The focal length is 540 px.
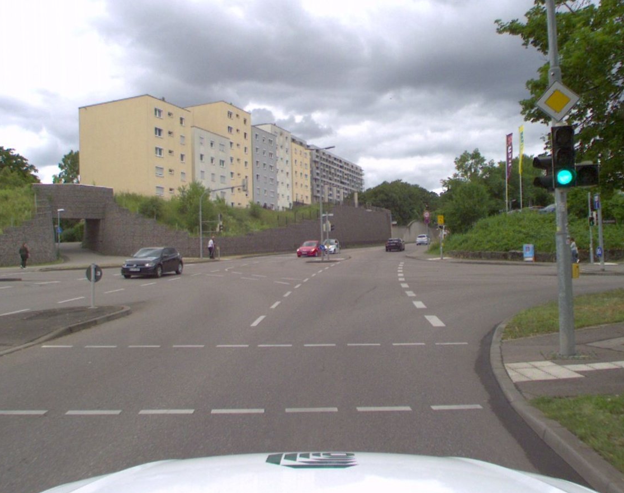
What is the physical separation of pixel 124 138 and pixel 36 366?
70.5m

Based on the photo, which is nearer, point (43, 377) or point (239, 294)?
point (43, 377)

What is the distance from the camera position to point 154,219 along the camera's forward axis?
46517 mm

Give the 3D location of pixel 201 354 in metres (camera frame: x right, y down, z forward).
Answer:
(-1.63, 1.55, 7.87)

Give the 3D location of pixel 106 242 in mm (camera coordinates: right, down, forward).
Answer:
(-18472, -345, 48156)

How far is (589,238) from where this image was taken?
3546 cm

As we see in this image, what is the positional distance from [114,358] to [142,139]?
68278 millimetres

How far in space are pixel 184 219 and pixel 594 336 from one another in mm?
47544

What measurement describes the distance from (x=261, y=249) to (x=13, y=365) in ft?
166

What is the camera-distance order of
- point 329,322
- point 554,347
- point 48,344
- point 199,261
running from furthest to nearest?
point 199,261, point 329,322, point 48,344, point 554,347

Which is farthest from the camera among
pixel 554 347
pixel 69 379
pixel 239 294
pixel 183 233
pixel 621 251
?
pixel 183 233

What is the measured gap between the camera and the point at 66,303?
14934mm

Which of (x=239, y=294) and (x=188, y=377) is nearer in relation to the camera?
(x=188, y=377)

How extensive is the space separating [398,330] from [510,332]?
6.32 feet

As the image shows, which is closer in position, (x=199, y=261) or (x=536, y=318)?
(x=536, y=318)

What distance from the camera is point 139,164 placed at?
71.3m

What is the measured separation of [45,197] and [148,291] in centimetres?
3350

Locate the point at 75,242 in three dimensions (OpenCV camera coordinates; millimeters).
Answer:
(-27423, -500, 62054)

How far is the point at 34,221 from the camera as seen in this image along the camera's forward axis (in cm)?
3987

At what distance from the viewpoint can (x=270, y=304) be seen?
47.6ft

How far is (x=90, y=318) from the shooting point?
10.9 m

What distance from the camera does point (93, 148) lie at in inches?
2928

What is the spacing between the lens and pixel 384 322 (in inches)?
437
